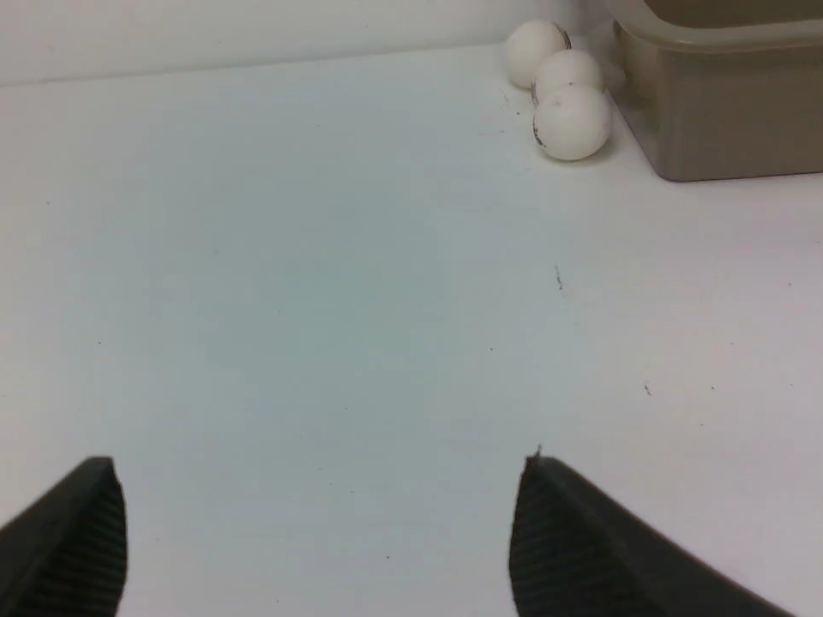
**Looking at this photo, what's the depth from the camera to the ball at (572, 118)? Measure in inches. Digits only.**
15.6

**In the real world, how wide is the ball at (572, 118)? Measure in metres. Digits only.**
0.039

